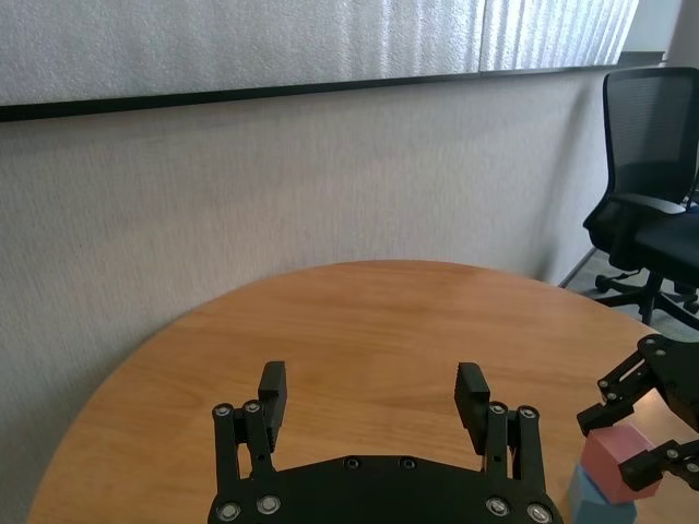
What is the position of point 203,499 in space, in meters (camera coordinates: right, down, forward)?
(-0.099, 0.164, 0.299)

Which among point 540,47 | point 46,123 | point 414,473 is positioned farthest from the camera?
point 540,47

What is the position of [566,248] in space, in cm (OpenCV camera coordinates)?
(101.3, -8.3, 194.6)

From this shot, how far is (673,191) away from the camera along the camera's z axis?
166.7cm

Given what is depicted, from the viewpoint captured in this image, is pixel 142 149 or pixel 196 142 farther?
pixel 196 142

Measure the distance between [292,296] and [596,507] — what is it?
15.21 inches

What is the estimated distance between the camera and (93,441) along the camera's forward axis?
348 mm

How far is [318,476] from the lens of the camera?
4.17 inches

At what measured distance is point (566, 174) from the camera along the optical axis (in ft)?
5.290

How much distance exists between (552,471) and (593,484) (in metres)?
0.048

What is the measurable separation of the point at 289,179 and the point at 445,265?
254 mm

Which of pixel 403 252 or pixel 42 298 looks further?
pixel 403 252

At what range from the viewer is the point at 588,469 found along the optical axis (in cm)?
27.1

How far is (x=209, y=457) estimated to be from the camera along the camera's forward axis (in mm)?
331

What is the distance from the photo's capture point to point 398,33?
2.107 feet

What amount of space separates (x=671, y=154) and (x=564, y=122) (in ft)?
1.869

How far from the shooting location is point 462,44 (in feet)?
2.570
